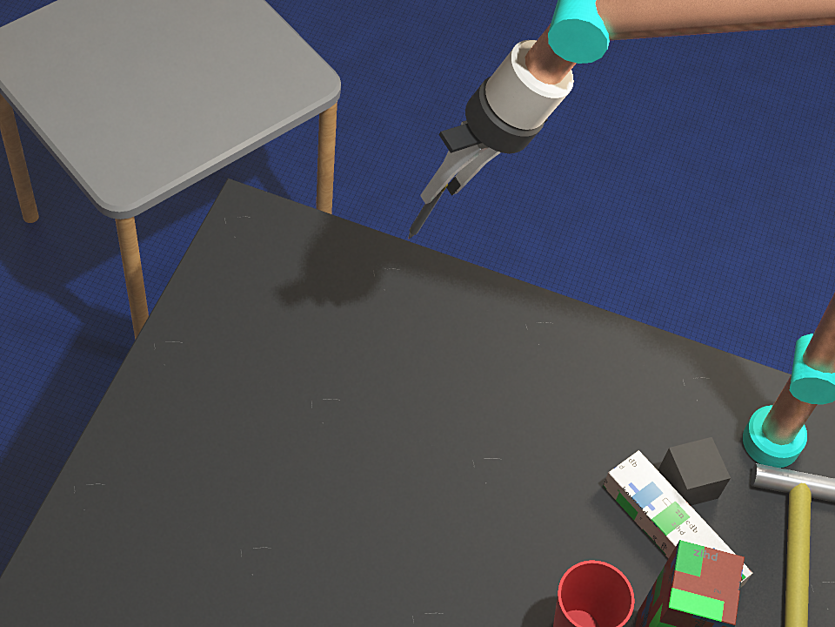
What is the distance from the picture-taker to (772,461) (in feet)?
5.456

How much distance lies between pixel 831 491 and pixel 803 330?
998mm

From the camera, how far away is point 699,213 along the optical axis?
8.937ft

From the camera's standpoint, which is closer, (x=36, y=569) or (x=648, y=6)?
(x=648, y=6)

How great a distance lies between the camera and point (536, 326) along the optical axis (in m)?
1.760

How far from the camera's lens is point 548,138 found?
2.795m

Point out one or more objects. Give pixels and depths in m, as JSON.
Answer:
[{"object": "pen", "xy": [424, 215], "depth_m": 1.497}, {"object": "cube", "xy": [695, 471], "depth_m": 1.607}]

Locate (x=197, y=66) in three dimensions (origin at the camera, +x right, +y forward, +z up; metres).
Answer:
(-0.345, 2.216, 0.386)

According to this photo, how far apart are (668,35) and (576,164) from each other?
5.116 feet

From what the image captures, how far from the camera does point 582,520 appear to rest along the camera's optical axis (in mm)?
1623

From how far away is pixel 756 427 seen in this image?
1.667 meters

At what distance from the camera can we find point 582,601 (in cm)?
154.3

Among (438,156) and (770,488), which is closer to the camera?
(770,488)

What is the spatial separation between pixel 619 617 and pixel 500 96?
566mm

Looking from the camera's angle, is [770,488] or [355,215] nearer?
[770,488]

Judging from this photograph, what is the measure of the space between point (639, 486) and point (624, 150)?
4.266ft

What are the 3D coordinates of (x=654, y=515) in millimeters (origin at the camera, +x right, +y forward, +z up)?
(267, 1594, -227)

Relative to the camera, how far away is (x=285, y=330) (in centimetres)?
172.7
